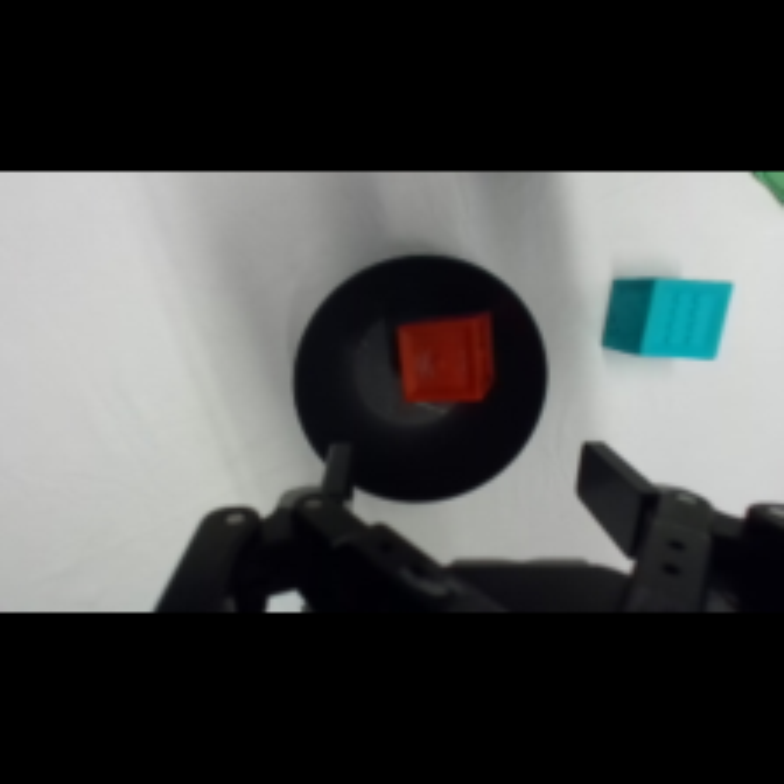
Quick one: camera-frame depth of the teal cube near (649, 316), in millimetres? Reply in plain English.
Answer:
The teal cube near (649, 316) appears at a camera distance of 292 millimetres.
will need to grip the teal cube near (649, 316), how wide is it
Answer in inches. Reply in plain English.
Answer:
Edge to edge, the teal cube near (649, 316) spans 2.0 inches.
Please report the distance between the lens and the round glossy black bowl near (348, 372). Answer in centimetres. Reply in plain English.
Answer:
The estimated depth of the round glossy black bowl near (348, 372) from the camera is 33.5 centimetres.
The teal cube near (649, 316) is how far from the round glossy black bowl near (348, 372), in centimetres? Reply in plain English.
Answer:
Going straight from the round glossy black bowl near (348, 372) to the teal cube near (649, 316) covers 22.0 centimetres.
